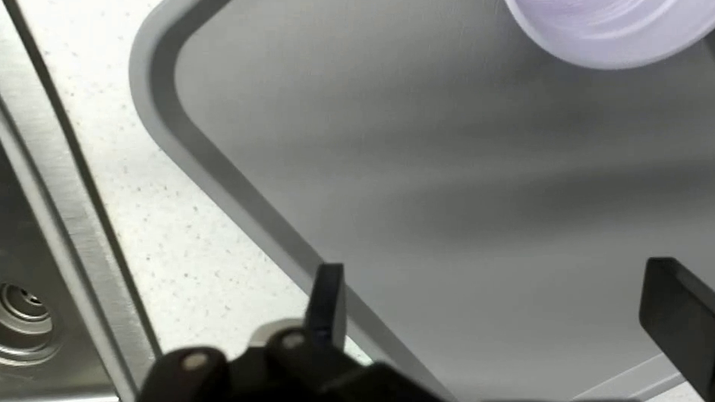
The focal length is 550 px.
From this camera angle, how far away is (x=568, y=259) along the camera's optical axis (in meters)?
0.369

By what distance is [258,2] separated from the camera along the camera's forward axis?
309 millimetres

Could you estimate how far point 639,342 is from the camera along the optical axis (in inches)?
15.62

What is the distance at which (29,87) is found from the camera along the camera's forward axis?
338 millimetres

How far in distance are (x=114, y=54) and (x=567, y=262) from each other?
311 mm

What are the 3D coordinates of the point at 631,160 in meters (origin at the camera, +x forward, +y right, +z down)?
(0.336, 0.171, -0.025)

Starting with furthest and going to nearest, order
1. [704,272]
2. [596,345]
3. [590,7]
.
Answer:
[596,345] → [704,272] → [590,7]

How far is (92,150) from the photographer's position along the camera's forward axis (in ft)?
1.164

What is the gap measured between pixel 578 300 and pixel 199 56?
296 mm

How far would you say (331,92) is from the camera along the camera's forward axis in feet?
1.075

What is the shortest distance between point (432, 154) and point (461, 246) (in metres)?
0.069

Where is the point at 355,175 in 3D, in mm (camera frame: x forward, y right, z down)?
(350, -1, -16)

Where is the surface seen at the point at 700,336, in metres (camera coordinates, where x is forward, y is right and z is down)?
(0.124, 0.080, 0.032)

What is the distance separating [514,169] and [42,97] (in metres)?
0.286

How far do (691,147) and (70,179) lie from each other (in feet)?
1.271

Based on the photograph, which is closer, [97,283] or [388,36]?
[388,36]

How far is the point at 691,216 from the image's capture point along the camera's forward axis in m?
0.351

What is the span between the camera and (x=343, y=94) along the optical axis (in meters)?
0.327

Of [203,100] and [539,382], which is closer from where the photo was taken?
[203,100]

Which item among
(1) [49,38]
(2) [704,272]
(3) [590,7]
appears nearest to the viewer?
(3) [590,7]

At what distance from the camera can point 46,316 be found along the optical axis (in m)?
0.613

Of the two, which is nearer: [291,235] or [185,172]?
[185,172]

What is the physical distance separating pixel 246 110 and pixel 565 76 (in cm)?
18.7
